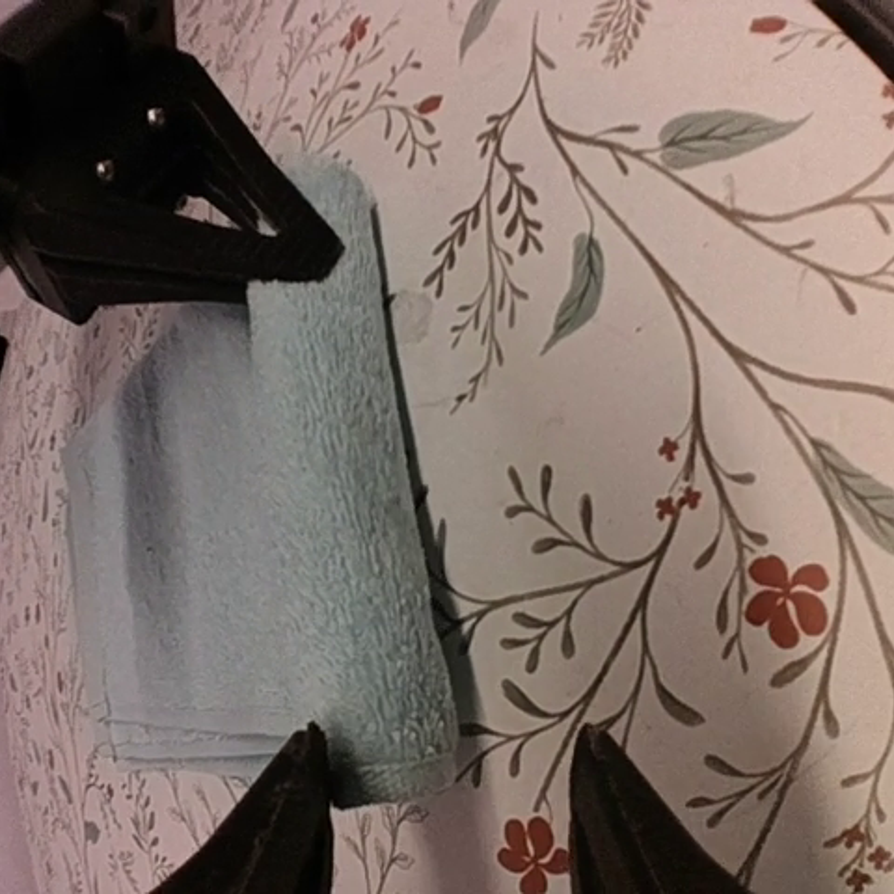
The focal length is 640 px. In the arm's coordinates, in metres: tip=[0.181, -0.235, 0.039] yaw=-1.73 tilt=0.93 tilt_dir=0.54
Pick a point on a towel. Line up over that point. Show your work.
Towel: pixel (254, 582)
Spot straight below the gripper: (563, 719)
Gap right in the image ≈ -0.099 m
Gap up in the image ≈ 0.028 m
Image right, in the arm's axes = (cos(yaw), sin(yaw)) = (cos(-1.73), sin(-1.73)) = (-0.159, -0.987)
Image up, in the arm's axes = (-sin(yaw), cos(yaw)) = (0.987, -0.159)
Move = gap right · image right + gap up · image up = -0.099 · (-0.159, -0.987) + 0.028 · (0.987, -0.159) = (0.043, 0.093) m
Target = tip + move = (0.181, -0.235) + (0.043, 0.093) = (0.224, -0.142) m
Distance to move = √(0.043² + 0.093²) = 0.102 m
Lined up before the move (within 0.02 m)? 0.102 ≥ 0.02, so no
